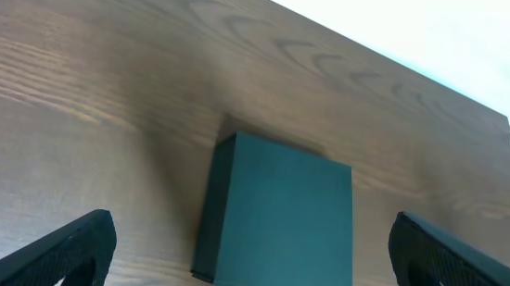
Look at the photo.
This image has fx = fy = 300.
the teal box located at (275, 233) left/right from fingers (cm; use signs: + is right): 3.2
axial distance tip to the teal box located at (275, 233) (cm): 20.5
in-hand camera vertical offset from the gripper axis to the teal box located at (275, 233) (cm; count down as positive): 22.3
